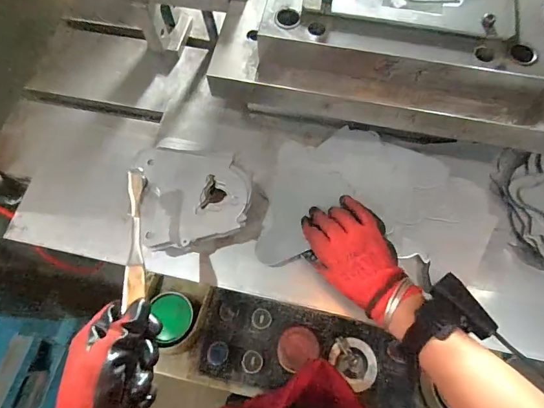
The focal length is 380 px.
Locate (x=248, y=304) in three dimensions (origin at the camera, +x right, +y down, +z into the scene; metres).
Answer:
(-0.036, 0.149, 0.589)

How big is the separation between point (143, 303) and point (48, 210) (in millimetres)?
310

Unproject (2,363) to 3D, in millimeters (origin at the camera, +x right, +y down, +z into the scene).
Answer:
(-551, 323, 806)

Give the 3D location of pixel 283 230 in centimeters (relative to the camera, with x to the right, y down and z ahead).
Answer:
(1.5, 3.5, 53.7)

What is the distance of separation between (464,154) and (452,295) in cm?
23.7

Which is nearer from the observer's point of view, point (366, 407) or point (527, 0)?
point (527, 0)

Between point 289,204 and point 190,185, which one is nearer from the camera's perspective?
point 190,185

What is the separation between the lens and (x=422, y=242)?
529 millimetres

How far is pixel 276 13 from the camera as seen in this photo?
42.8 centimetres

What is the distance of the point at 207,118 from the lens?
61.1 cm

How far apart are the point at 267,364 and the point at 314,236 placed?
0.709ft

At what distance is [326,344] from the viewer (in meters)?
0.574

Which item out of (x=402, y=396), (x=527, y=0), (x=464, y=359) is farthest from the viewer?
(x=402, y=396)

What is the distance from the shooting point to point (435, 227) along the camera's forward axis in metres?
0.523

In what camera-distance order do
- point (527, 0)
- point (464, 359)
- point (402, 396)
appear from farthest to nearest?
point (402, 396) → point (527, 0) → point (464, 359)

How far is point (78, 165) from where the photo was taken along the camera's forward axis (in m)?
0.581

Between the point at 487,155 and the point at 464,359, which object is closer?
the point at 464,359

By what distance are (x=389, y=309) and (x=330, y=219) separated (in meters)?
0.124

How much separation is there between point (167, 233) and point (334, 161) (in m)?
0.260

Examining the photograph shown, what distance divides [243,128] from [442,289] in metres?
0.360

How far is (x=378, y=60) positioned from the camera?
43.1cm

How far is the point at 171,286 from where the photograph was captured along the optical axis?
61.8cm

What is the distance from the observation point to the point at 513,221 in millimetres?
520
